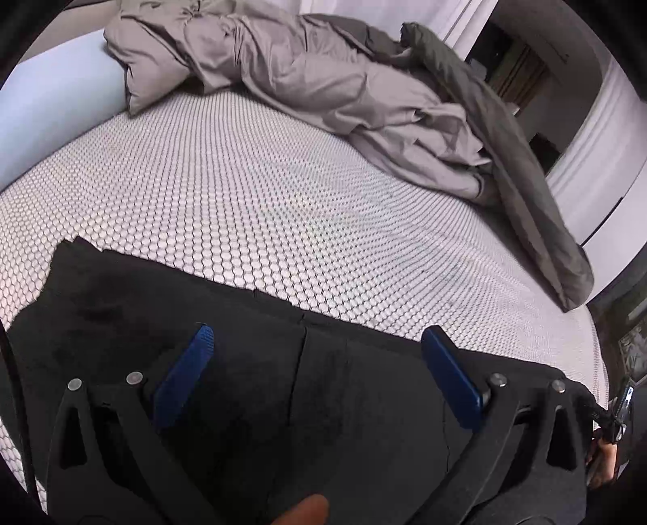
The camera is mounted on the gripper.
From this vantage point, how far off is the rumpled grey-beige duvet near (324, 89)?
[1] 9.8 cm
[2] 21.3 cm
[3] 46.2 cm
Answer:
3
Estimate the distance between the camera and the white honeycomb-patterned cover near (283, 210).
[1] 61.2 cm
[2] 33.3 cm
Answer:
2
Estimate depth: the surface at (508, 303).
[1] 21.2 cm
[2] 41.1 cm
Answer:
2
